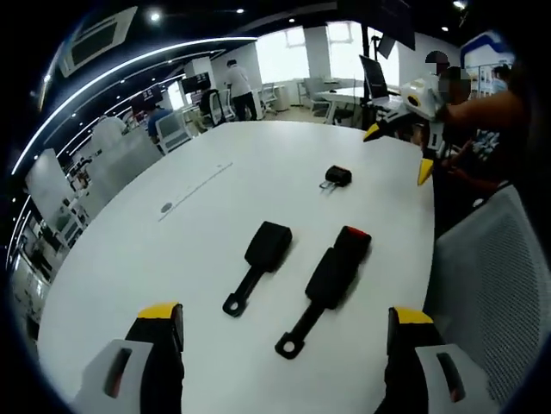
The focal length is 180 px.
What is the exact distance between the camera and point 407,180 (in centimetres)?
37.6

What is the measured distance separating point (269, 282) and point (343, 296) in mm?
107

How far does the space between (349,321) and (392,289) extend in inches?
3.10

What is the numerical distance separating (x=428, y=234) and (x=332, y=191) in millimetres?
218

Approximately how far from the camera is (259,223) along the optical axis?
33.8cm

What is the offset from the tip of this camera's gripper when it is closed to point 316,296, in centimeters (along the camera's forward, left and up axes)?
(9.3, -3.7, -3.6)

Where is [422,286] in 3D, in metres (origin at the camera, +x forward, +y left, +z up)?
(0.203, -0.209, -0.101)

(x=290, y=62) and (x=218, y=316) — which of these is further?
(x=290, y=62)

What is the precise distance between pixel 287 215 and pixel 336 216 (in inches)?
3.61

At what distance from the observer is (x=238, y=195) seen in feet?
1.346

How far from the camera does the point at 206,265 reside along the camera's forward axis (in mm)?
288

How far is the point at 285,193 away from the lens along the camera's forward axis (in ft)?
1.283

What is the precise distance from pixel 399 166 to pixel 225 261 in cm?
49.1

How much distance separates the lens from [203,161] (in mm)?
591

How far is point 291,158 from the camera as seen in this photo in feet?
1.649

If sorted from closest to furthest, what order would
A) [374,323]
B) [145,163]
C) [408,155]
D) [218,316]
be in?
[374,323] → [218,316] → [408,155] → [145,163]

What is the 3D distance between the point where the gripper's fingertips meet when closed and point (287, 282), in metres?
0.139

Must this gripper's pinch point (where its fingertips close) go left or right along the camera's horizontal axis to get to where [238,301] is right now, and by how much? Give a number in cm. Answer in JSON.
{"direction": "left", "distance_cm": 6.8}

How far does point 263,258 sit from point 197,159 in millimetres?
554

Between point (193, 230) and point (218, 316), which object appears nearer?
point (218, 316)

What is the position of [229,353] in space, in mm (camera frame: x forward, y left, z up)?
(184, 70, -174)

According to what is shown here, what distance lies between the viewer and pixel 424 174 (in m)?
0.219

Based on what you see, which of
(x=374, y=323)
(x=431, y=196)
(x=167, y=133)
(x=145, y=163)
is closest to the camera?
(x=374, y=323)

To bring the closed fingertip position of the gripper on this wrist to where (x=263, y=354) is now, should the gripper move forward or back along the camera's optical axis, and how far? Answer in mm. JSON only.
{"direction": "forward", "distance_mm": 66}

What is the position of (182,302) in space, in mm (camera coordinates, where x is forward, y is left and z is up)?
(240, 163, -133)

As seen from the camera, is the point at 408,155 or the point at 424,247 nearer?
the point at 424,247

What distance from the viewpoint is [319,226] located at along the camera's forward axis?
0.316 m
